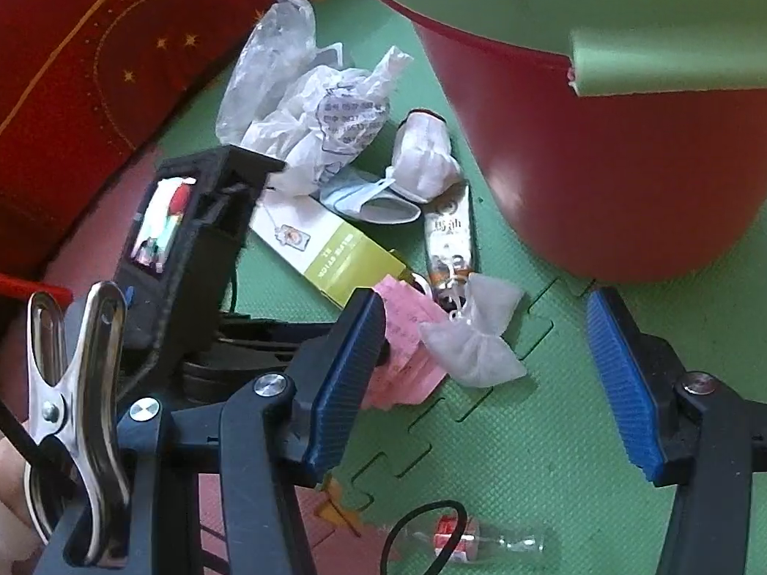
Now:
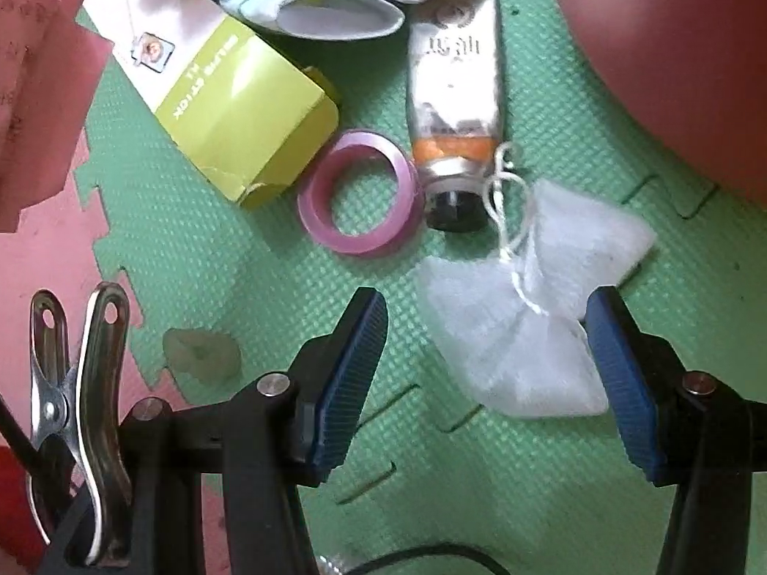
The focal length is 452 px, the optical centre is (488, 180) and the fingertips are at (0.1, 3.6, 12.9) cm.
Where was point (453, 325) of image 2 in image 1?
[445, 357]
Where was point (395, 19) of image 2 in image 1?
[416, 212]
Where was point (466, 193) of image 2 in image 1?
[457, 297]
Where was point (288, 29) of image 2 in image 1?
[364, 218]
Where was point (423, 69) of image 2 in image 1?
[432, 239]
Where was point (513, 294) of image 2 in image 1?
[472, 332]
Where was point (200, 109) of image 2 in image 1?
[333, 271]
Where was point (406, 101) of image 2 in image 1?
[426, 255]
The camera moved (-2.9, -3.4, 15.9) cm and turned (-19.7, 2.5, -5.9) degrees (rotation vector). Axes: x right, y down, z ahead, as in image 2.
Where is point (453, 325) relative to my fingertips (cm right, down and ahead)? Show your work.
Same point in image 1: (445, 357)
Lens distortion: too large to triangulate
Depth by eye ≈ 14.1 cm
Right of the camera ≈ -1.1 cm
Down from the camera ≈ 4.7 cm
Offset = (right, down, depth) − fingertips = (-1.1, 4.7, 14.1) − (0.1, 3.6, 12.9) = (-1.2, 1.1, 1.2) cm
Is that point where the fingertips would close? maybe
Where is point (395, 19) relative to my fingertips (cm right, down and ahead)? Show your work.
Same point in image 1: (416, 212)
Lens distortion: too large to triangulate
Depth by eye ≈ 17.4 cm
Right of the camera ≈ -3.8 cm
Down from the camera ≈ -6.6 cm
Offset = (right, down, depth) − fingertips = (-3.8, -6.6, 17.4) − (0.1, 3.6, 12.9) = (-3.9, -10.2, 4.5) cm
Is that point where the fingertips would close? no
